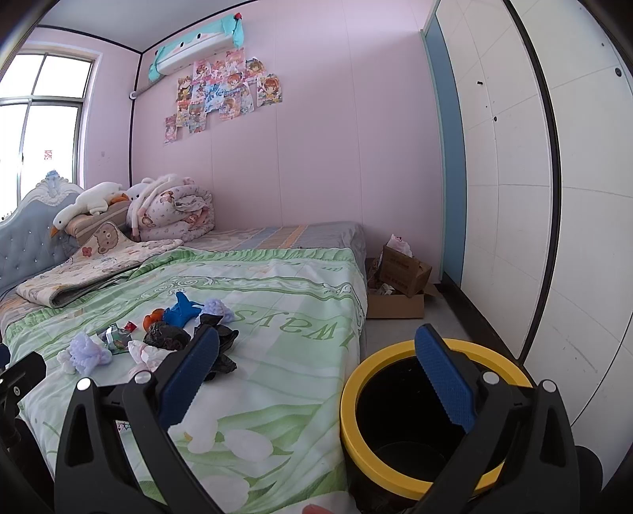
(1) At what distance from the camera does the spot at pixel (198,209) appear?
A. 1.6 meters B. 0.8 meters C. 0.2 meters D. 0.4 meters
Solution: A
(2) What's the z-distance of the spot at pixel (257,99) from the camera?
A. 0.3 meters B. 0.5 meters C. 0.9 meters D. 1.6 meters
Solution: D
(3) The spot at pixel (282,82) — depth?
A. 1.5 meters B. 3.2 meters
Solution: A
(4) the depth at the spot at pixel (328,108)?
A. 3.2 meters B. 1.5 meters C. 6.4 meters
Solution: B
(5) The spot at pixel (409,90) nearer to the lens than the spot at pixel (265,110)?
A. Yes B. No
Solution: A
